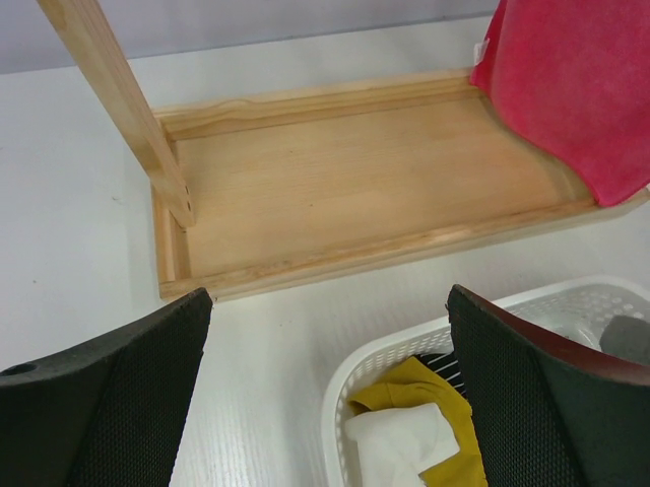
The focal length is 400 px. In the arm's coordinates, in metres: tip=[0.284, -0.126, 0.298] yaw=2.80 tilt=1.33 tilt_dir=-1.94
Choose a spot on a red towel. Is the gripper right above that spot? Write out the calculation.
Red towel: pixel (563, 71)
Where the gripper would land: (307, 384)
Offset right in the image ≈ 0.269 m
Offset up in the image ≈ 0.307 m
Image right, in the arm's axes = (cos(yaw), sin(yaw)) = (cos(2.80), sin(2.80)) = (-0.942, 0.335)
Image up, in the arm's axes = (-sin(yaw), cos(yaw)) = (-0.335, -0.942)
Move = offset right × image right + offset up × image up = 0.269 × (-0.942, 0.335) + 0.307 × (-0.335, -0.942) = (-0.356, -0.199) m
Goal = tip + move = (0.284, -0.126) + (-0.356, -0.199) = (-0.072, -0.325) m
Length of the move = √((-0.356)² + (-0.199)²) = 0.408 m
Lined up (within 0.02 m)? 0.408 ≥ 0.02, so no
